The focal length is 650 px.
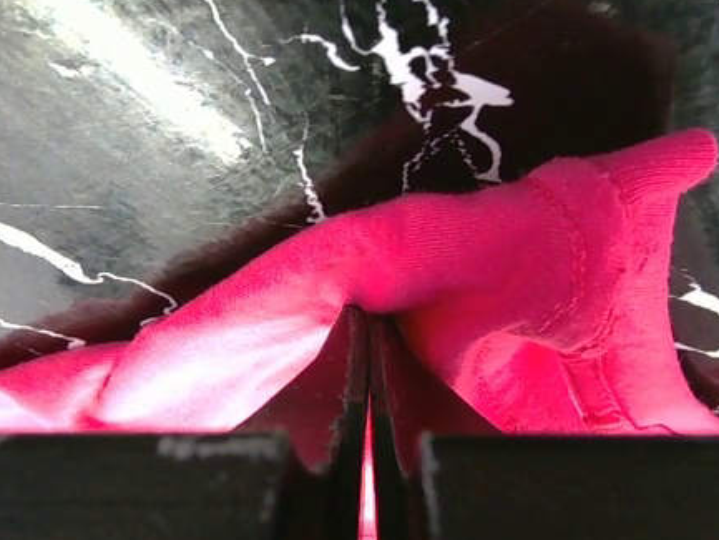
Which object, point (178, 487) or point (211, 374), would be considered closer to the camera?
point (178, 487)

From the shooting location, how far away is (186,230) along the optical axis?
0.129 meters

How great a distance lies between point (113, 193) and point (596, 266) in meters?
0.087

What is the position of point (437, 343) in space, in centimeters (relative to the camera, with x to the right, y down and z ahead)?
(1.5, 1.4, 12.2)

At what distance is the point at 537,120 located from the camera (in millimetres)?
102

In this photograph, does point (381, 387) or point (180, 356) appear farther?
point (180, 356)

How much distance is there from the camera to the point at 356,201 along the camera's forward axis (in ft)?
0.396

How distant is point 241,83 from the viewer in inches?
3.84

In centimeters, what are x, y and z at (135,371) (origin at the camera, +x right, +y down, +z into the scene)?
(-5.3, 2.4, 15.6)

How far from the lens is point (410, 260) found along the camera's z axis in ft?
0.374

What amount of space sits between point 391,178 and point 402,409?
43 mm

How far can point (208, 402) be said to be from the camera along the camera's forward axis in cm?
16.2

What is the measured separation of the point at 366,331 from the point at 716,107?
0.073 metres

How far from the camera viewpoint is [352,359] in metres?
0.112

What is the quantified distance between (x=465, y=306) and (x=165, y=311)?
0.077 m

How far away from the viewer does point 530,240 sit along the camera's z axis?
107mm

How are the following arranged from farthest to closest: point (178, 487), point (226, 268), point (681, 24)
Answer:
point (226, 268) > point (681, 24) > point (178, 487)

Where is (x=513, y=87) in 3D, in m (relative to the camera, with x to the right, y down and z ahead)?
(0.023, -0.028, 0.097)

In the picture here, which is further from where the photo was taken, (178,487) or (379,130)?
(379,130)

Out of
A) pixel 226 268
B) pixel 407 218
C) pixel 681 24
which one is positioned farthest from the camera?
pixel 226 268

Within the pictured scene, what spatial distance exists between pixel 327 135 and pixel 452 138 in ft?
0.067

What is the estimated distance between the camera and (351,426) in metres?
0.085

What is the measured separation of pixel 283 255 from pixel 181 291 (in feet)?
0.117
